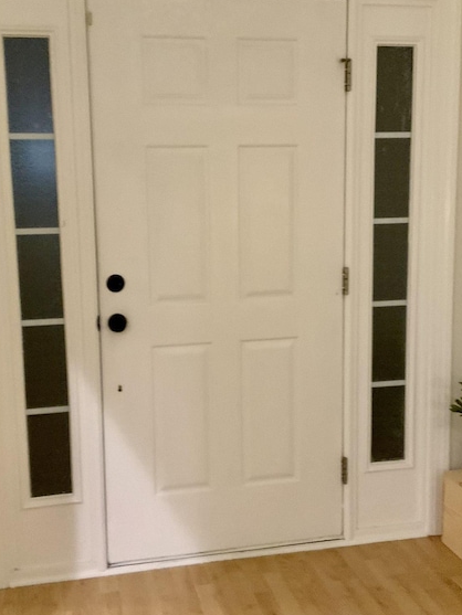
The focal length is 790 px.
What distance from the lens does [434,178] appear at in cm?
286

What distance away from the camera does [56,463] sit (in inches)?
108

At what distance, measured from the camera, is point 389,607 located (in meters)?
2.62

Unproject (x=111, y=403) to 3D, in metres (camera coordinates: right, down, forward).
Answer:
(-0.42, 0.33, 2.75)

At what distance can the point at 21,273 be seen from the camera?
263 cm

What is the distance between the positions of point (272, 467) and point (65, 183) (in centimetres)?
127

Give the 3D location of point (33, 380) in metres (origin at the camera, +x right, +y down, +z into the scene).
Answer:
(-0.67, 0.25, 2.69)

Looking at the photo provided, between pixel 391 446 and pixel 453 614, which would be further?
pixel 391 446

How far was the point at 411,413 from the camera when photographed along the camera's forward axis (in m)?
3.02

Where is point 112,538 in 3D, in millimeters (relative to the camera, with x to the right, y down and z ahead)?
(-425, 825, 2831)

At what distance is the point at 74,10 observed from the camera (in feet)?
8.18

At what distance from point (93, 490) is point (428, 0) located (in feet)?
6.85

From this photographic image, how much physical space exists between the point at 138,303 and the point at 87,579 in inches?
39.4

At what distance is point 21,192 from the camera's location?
8.46 feet

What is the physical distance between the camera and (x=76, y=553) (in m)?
2.81

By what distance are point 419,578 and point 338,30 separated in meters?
1.94

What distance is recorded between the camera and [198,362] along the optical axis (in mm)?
2813

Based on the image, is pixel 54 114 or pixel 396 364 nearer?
pixel 54 114

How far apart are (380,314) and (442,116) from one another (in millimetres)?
752

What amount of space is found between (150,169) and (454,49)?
1168 mm
